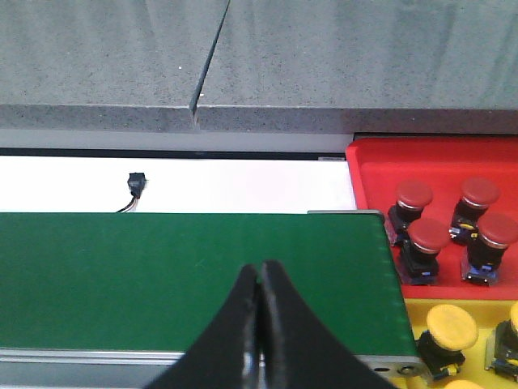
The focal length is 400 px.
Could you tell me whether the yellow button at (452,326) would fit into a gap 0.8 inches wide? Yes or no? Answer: no
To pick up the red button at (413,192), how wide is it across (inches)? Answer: approx. 1.4 inches
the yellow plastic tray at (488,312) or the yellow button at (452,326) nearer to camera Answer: the yellow button
